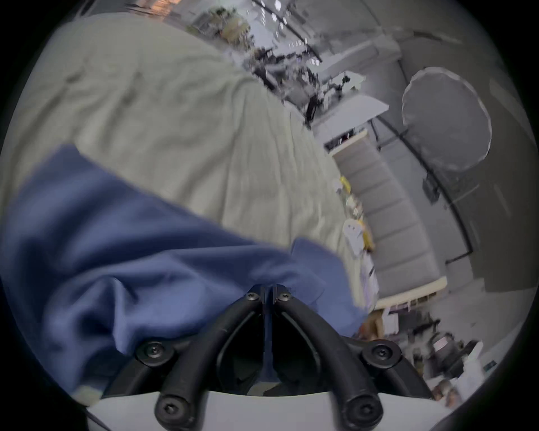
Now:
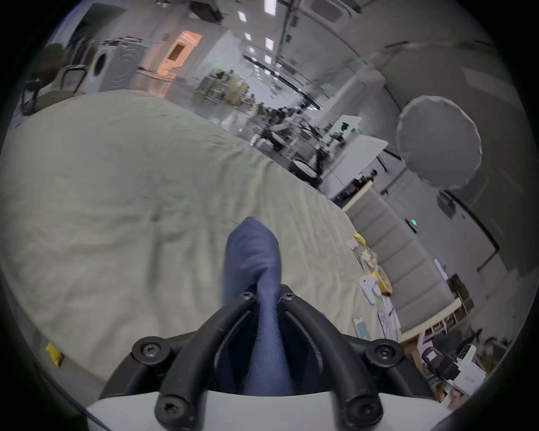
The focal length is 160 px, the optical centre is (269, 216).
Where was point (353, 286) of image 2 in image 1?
[337, 227]
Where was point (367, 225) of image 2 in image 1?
[354, 172]
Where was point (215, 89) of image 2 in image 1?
[211, 24]
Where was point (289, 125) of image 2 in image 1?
[286, 67]
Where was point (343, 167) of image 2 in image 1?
[335, 119]
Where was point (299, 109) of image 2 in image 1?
[300, 54]
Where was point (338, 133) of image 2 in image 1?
[337, 85]
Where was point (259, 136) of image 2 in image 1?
[251, 73]
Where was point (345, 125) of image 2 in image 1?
[347, 78]
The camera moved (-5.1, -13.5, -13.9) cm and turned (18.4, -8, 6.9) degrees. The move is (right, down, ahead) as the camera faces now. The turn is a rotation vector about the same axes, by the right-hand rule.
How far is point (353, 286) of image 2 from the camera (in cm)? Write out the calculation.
Match in image 1: (337, 227)
Lens distortion: too large to triangulate
Estimated depth ≈ 55.4 cm
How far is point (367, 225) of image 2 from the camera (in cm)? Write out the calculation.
Match in image 1: (354, 172)
Lens distortion: too large to triangulate
Estimated depth ≈ 109.6 cm
